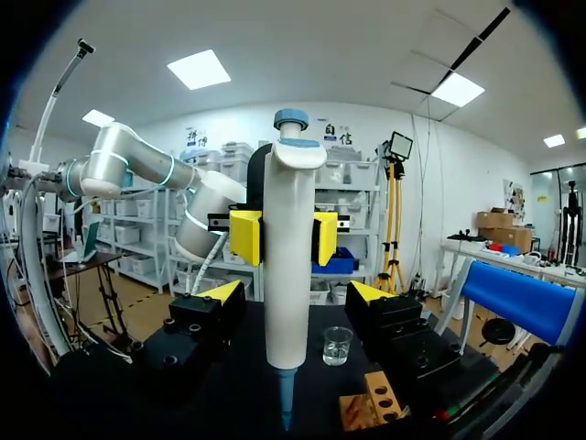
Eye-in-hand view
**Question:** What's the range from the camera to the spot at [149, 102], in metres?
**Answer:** 1.86

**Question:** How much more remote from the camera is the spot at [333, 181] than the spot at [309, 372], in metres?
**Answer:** 1.50

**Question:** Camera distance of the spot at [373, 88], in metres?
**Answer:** 1.88

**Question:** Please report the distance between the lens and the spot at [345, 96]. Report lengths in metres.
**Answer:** 2.16

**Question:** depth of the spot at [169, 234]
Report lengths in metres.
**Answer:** 2.27

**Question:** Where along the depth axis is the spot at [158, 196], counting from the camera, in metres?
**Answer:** 2.09

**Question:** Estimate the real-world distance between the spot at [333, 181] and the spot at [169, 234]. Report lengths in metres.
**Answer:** 2.25

